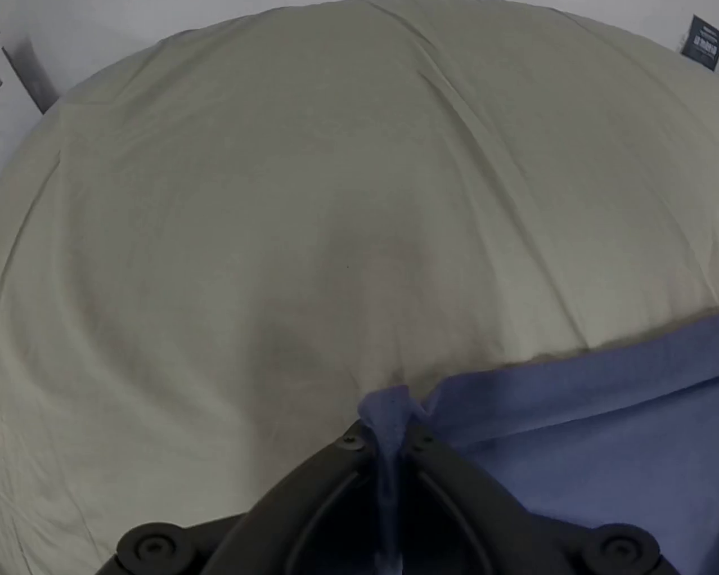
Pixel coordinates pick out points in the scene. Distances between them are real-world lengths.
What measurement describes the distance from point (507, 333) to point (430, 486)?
0.255 feet

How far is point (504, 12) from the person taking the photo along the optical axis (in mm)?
336

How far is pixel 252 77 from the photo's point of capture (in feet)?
0.85

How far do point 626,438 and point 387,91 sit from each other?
0.879 ft

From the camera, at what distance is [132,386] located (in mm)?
132

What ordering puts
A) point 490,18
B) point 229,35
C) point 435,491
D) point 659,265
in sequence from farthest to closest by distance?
point 229,35
point 490,18
point 659,265
point 435,491

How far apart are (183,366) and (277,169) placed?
0.12m

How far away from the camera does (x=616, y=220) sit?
143mm

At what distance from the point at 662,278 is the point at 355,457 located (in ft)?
0.59

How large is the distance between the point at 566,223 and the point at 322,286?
0.430 feet

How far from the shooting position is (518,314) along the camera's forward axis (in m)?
0.13

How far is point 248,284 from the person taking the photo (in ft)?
0.49

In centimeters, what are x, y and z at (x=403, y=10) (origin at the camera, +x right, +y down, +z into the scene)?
(5.2, -39.0, 33.6)

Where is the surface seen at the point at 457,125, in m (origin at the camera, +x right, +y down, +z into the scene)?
(0.064, -0.108, 0.188)

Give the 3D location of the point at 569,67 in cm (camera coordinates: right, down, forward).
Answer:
(21.7, -23.6, 23.5)

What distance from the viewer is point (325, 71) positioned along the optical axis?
0.24 meters

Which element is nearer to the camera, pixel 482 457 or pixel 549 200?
pixel 482 457

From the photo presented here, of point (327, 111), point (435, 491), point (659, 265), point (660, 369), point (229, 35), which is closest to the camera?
point (435, 491)

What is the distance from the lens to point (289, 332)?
136 mm

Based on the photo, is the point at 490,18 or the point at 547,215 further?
the point at 490,18

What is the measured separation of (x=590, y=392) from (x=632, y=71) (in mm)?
432

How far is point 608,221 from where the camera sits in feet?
0.47

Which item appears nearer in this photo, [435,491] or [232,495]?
[435,491]
